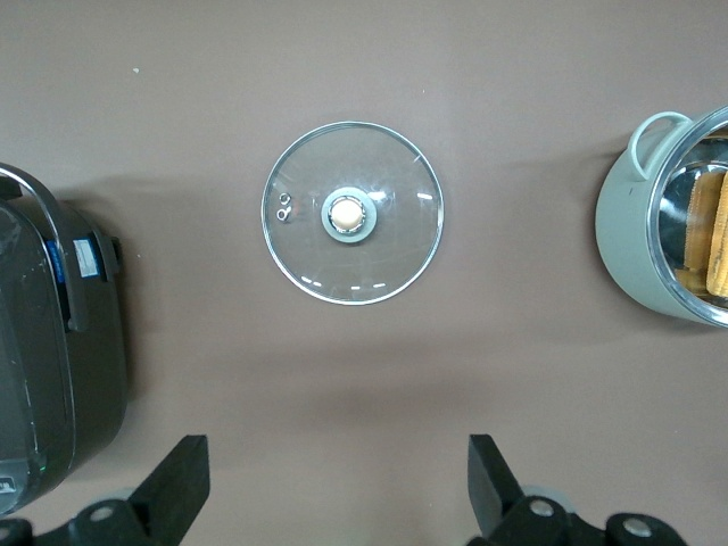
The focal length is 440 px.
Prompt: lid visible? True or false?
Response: true

